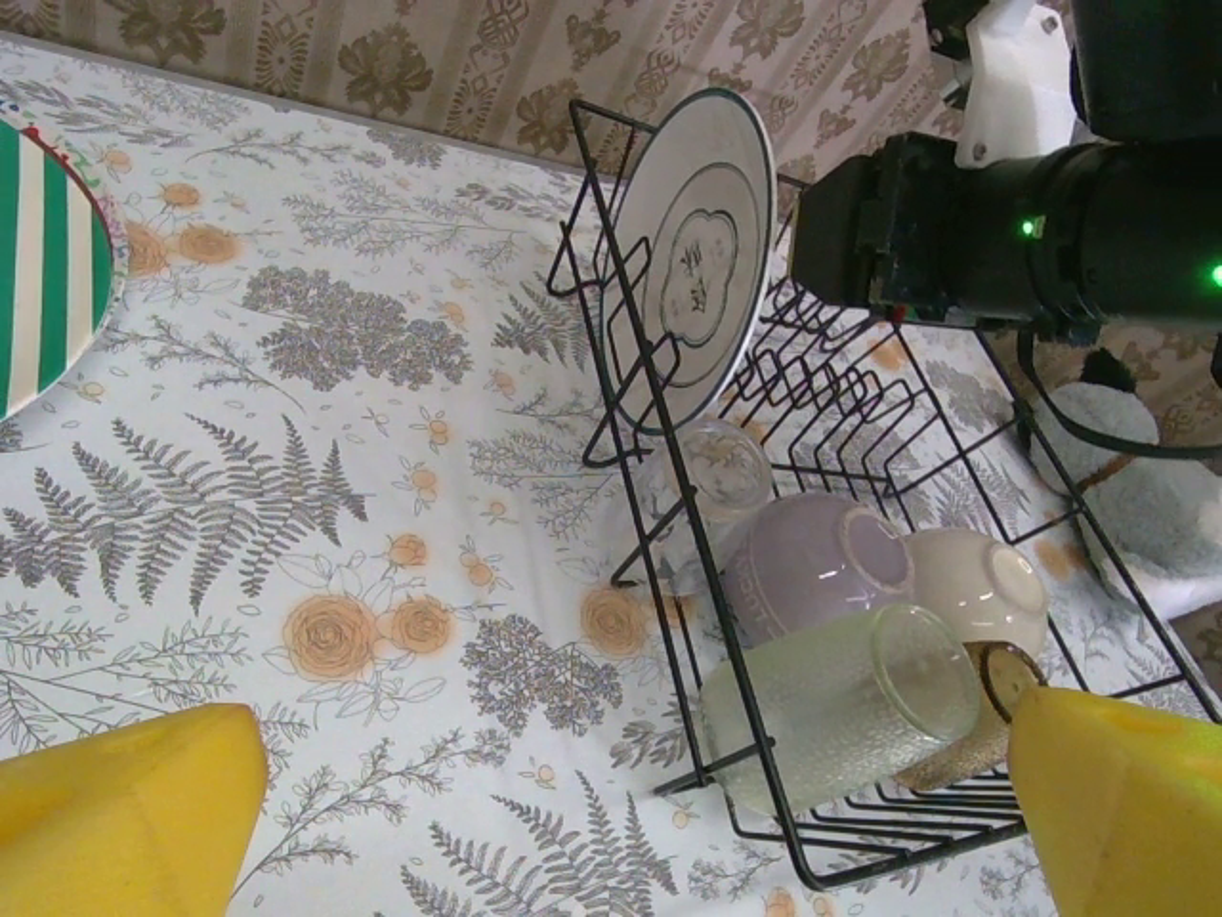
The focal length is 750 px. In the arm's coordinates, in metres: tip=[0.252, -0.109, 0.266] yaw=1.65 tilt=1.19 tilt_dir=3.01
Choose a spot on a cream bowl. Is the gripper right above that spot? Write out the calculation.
Cream bowl: pixel (974, 591)
Spot straight below the gripper: below the image
Error right in the image: about 0.322 m
Error up in the image: about 0.185 m
Image right, in the arm's axes = (cos(yaw), sin(yaw)) = (cos(1.65), sin(1.65)) = (-0.079, 0.997)
Image up, in the arm's axes = (-sin(yaw), cos(yaw)) = (-0.997, -0.079)
Move = error right * image right + error up * image up = 0.322 * (-0.079, 0.997) + 0.185 * (-0.997, -0.079) = (-0.210, 0.306) m
Goal = tip + move = (0.252, -0.109) + (-0.210, 0.306) = (0.042, 0.197) m
Length of the move = sqrt((-0.210)^2 + 0.306^2) = 0.371 m
Lined up (within 0.02 m)? 0.371 >= 0.02, so no
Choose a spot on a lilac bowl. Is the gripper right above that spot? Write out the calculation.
Lilac bowl: pixel (821, 562)
Spot straight below the gripper: below the image
Error right in the image: about 0.201 m
Error up in the image: about 0.171 m
Image right, in the arm's axes = (cos(yaw), sin(yaw)) = (cos(1.65), sin(1.65)) = (-0.079, 0.997)
Image up, in the arm's axes = (-sin(yaw), cos(yaw)) = (-0.997, -0.079)
Move = error right * image right + error up * image up = 0.201 * (-0.079, 0.997) + 0.171 * (-0.997, -0.079) = (-0.186, 0.187) m
Goal = tip + move = (0.252, -0.109) + (-0.186, 0.187) = (0.066, 0.078) m
Length of the move = sqrt((-0.186)^2 + 0.187^2) = 0.264 m
Lined up (within 0.02 m)? 0.264 >= 0.02, so no
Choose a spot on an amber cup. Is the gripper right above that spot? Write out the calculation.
Amber cup: pixel (993, 677)
Spot straight below the gripper: below the image
Error right in the image: about 0.285 m
Error up in the image: about 0.117 m
Image right, in the arm's axes = (cos(yaw), sin(yaw)) = (cos(1.65), sin(1.65)) = (-0.079, 0.997)
Image up, in the arm's axes = (-sin(yaw), cos(yaw)) = (-0.997, -0.079)
Move = error right * image right + error up * image up = 0.285 * (-0.079, 0.997) + 0.117 * (-0.997, -0.079) = (-0.139, 0.275) m
Goal = tip + move = (0.252, -0.109) + (-0.139, 0.275) = (0.113, 0.166) m
Length of the move = sqrt((-0.139)^2 + 0.275^2) = 0.308 m
Lined up (within 0.02 m)? 0.308 >= 0.02, so no
